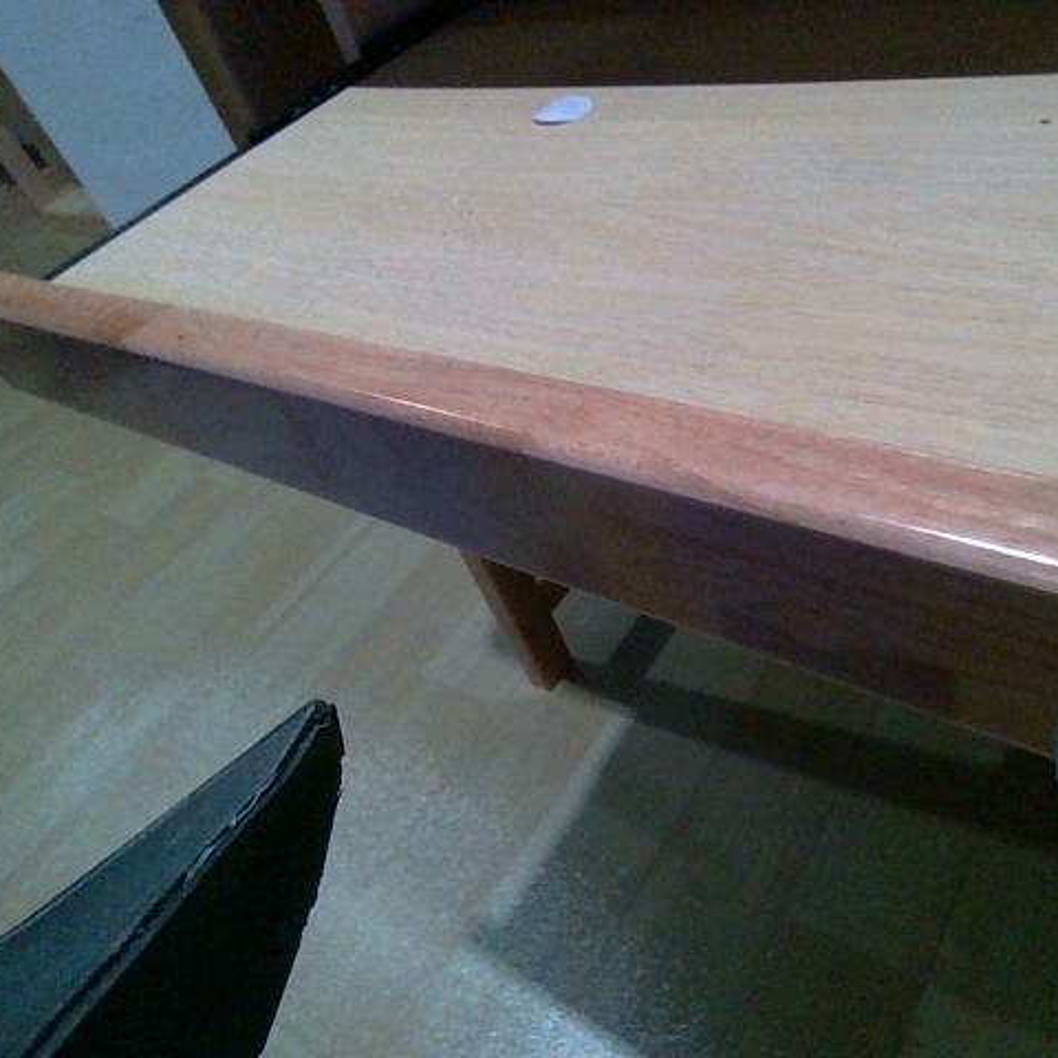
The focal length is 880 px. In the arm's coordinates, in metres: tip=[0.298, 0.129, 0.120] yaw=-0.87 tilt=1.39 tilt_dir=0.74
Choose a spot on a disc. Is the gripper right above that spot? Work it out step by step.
Disc: at (565, 106)
Where the gripper would land: (723, 874)
Offset right in the image: about -0.034 m
Offset up in the image: about 0.311 m
Image right, in the arm's axes = (cos(yaw), sin(yaw)) = (cos(-0.87), sin(-0.87)) = (0.645, -0.764)
Image up, in the arm's axes = (-sin(yaw), cos(yaw)) = (0.764, 0.645)
Move = offset right * image right + offset up * image up = -0.034 * (0.645, -0.764) + 0.311 * (0.764, 0.645) = (0.216, 0.227) m
Goal = tip + move = (0.298, 0.129) + (0.216, 0.227) = (0.514, 0.356) m
Length of the move = sqrt(0.216^2 + 0.227^2) = 0.313 m
Lined up (within 0.02 m)? 0.313 >= 0.02, so no
